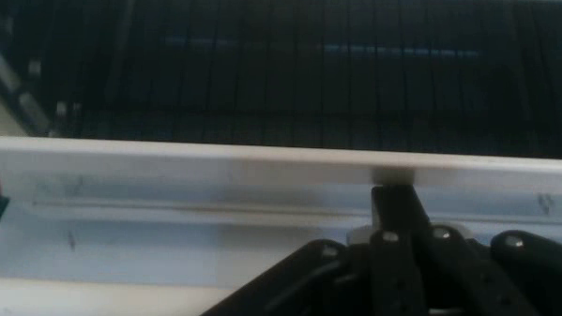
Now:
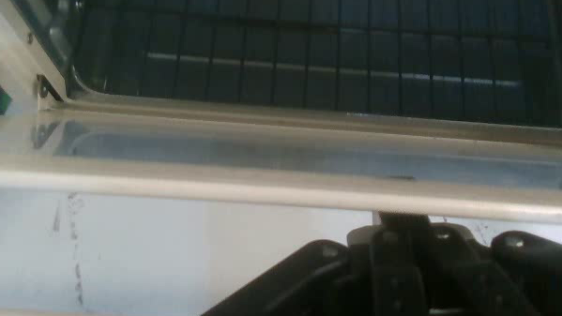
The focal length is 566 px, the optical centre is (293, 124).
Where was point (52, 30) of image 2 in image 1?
[50, 133]
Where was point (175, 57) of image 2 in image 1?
hidden
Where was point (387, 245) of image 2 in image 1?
on the gripper
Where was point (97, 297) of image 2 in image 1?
out of view
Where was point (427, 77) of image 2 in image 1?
hidden
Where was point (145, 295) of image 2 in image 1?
out of view
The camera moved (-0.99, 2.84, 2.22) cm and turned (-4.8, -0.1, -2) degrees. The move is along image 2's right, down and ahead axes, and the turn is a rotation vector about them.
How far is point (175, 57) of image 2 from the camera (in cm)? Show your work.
Same point in image 1: hidden, so can't triangulate
Depth ≈ 42.3 cm
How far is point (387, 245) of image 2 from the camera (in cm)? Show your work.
Same point in image 1: it moves with the camera, so can't triangulate
Depth ≈ 13.2 cm
